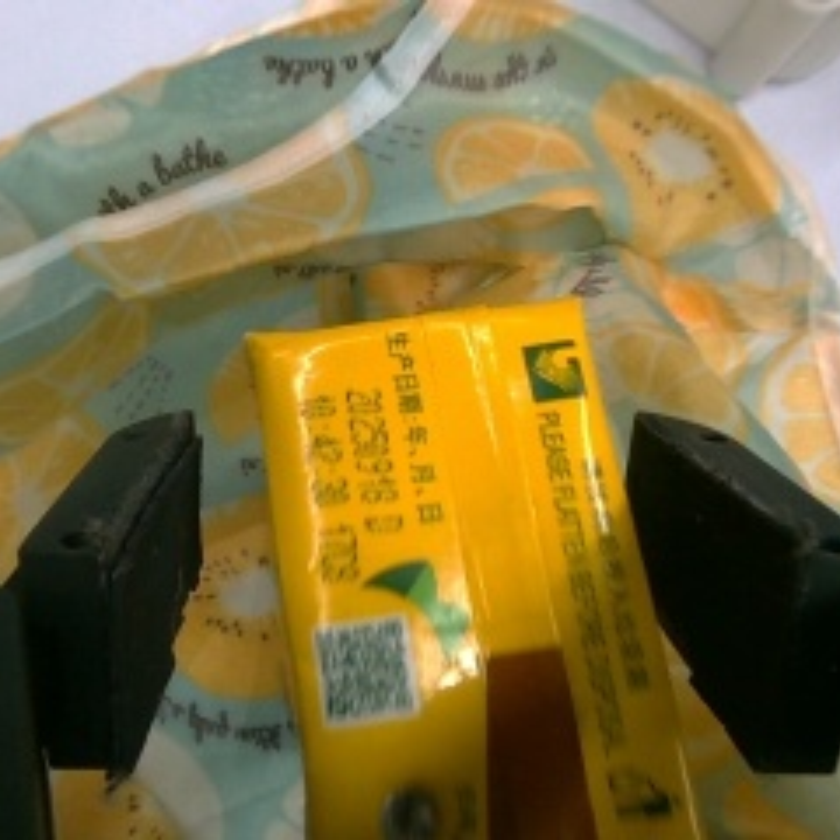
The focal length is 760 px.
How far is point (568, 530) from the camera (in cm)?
8.2
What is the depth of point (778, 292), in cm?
17.0
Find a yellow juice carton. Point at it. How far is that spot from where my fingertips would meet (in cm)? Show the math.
Where the fingertips would meet: at (411, 470), depth ≈ 11.4 cm
Yellow juice carton: at (488, 708), depth ≈ 7.7 cm
Forward = object depth - fingertip depth = 7.7 - 11.4 = -3.7 cm
Right of the fingertips ≈ 0.5 cm
Down from the fingertips ≈ 2.2 cm
Total distance = sqrt(forward^2 + right^2 + down^2) = sqrt((-3.7)^2 + 0.5^2 + 2.2^2) = 4.3 cm
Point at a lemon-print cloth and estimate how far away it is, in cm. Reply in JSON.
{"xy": [400, 159], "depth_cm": 13.7}
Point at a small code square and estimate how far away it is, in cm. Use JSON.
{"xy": [365, 656], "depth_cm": 7.7}
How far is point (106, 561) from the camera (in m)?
0.068
